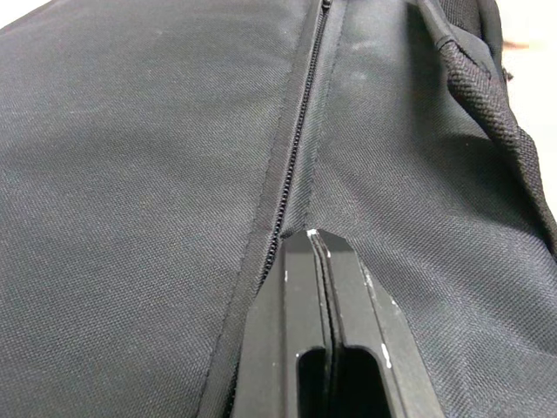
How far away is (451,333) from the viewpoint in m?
0.09

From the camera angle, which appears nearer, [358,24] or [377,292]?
[377,292]

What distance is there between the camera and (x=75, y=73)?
0.15m

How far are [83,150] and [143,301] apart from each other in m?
0.07

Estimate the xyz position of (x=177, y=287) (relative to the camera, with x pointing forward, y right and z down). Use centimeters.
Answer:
(9.3, -2.7, 2.2)

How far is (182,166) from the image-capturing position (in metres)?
0.12

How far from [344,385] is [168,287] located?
0.174 ft

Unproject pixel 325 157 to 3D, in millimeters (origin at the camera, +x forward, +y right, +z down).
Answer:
(117, 16, -17)

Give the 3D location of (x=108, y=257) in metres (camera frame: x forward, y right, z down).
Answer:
(0.098, -0.049, 0.014)

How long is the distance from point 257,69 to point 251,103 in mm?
20

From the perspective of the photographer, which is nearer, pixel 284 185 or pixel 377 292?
pixel 377 292

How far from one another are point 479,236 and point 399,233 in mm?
25

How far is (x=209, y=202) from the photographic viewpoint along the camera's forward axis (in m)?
0.11

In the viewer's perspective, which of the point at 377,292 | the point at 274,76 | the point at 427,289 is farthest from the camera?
the point at 274,76

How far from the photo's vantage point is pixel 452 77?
4.76 inches

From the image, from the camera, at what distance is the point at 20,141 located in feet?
0.41

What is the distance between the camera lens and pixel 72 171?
11.7 cm

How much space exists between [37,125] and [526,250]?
0.17 meters

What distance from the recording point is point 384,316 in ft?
0.21

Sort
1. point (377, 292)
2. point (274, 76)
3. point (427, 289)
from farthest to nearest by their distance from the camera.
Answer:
point (274, 76)
point (427, 289)
point (377, 292)

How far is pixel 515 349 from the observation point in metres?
0.09

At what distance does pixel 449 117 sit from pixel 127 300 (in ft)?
0.41
